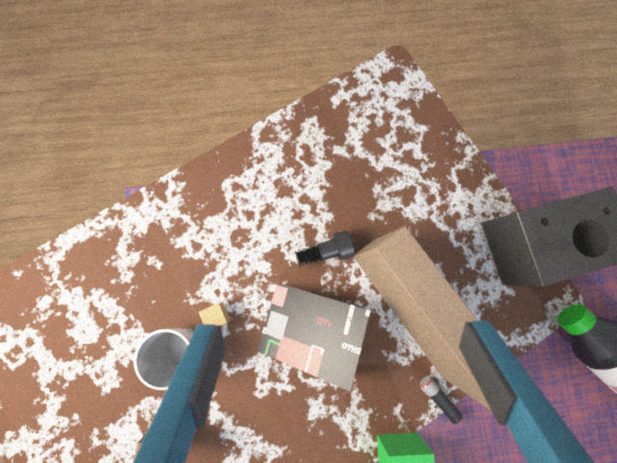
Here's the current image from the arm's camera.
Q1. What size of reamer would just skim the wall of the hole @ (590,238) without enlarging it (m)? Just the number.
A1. 0.037

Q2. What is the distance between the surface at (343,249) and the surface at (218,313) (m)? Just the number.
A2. 0.144

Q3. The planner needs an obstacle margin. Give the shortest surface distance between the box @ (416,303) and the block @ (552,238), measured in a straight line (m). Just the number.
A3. 0.087

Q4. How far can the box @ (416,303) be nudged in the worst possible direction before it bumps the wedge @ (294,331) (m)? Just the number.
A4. 0.027

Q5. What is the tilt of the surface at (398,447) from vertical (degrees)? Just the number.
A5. 0

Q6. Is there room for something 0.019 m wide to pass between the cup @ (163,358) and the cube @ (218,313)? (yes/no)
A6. No.

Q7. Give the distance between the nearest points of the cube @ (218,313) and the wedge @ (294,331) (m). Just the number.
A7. 0.037

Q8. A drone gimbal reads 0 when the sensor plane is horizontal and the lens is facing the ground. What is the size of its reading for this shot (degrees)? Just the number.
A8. 8

